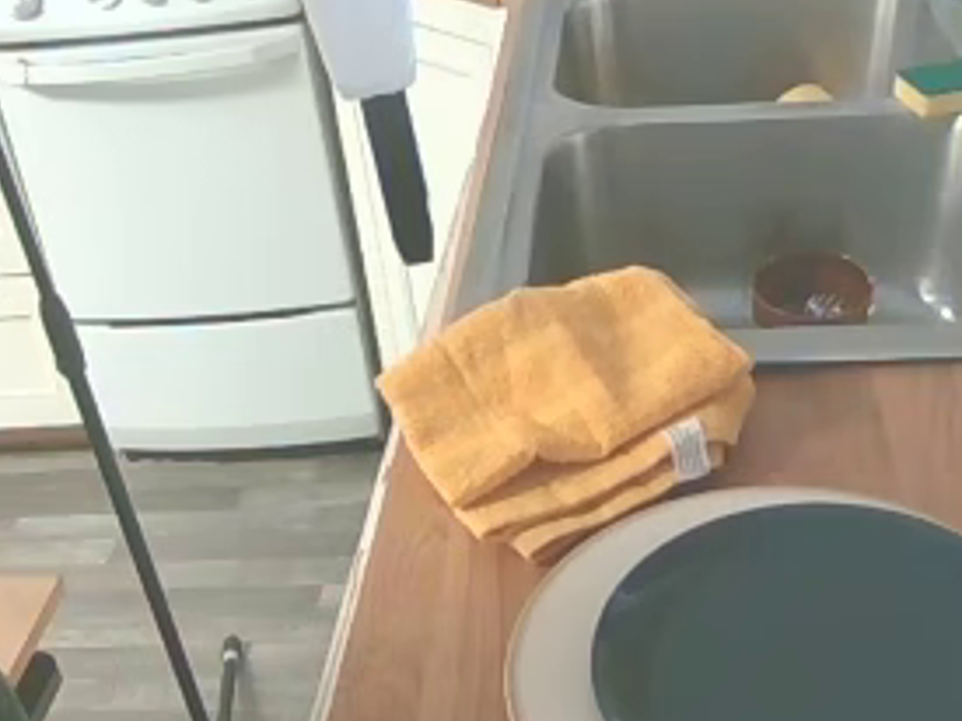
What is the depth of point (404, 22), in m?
0.58
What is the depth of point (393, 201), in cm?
66.2
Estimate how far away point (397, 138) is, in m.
0.64
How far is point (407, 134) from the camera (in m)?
0.64
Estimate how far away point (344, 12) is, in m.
0.58
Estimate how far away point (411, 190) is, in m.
0.66
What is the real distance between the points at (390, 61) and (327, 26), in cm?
3.0
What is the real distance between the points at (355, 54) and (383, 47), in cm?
1.2
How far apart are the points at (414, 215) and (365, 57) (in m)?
0.10
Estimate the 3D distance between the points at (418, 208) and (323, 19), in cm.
11.9
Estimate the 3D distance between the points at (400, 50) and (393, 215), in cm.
10.3
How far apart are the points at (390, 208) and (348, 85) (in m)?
0.09
